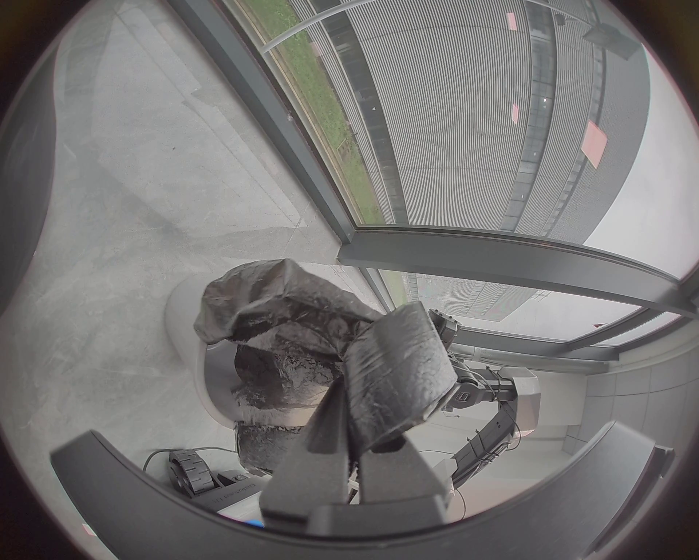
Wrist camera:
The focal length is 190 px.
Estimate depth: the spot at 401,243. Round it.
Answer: It's roughly 69 centimetres from the lens.
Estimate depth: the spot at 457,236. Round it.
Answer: It's roughly 61 centimetres from the lens.
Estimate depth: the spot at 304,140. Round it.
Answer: It's roughly 45 centimetres from the lens.
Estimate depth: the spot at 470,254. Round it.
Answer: It's roughly 57 centimetres from the lens.
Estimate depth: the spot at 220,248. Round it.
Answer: It's roughly 37 centimetres from the lens.
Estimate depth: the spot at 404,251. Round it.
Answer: It's roughly 67 centimetres from the lens.
